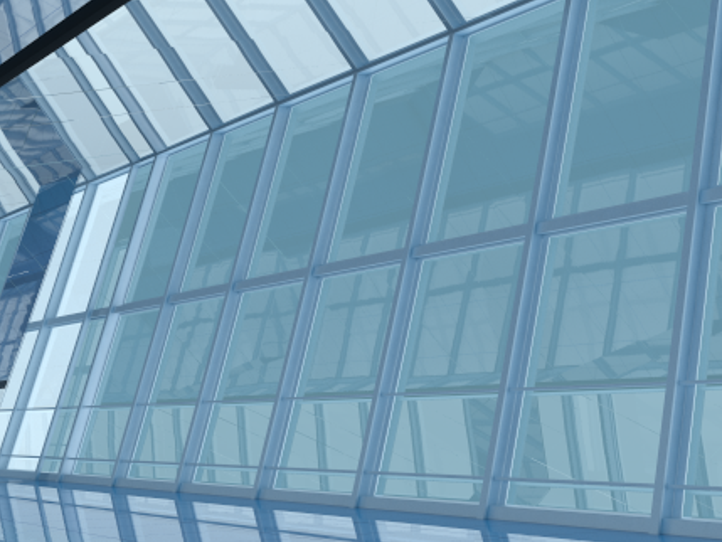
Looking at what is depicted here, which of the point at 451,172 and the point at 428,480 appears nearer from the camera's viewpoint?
the point at 428,480

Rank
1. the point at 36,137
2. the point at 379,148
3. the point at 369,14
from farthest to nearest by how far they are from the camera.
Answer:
the point at 379,148
the point at 36,137
the point at 369,14

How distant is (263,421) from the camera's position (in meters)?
38.0

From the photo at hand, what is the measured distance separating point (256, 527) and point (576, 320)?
33.7 m

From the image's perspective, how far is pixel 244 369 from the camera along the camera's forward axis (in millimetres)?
38469

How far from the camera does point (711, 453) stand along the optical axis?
153ft

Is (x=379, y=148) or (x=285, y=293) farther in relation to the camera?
(x=379, y=148)

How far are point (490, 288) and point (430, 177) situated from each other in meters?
28.4

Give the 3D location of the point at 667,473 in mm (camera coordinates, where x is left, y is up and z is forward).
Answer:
(-2046, -1280, 10339)

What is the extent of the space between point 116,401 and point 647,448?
16.0 metres

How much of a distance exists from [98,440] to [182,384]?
2.72 m

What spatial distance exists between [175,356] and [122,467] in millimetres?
19996

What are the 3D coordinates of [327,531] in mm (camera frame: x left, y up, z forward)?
(246, -1754, 11023)

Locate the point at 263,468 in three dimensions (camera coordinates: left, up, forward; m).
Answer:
(0.99, -1.88, 15.44)

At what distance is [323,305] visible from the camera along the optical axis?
39510 mm

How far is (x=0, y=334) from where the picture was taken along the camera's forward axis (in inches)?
867

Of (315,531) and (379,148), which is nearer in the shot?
(315,531)

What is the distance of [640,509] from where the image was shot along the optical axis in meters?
44.9

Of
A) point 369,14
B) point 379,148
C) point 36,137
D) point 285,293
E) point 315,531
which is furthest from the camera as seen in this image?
point 379,148

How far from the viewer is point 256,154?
41853mm

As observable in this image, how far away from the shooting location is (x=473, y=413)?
1629 inches

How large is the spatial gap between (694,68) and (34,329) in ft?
109

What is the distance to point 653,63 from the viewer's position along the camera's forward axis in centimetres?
4851
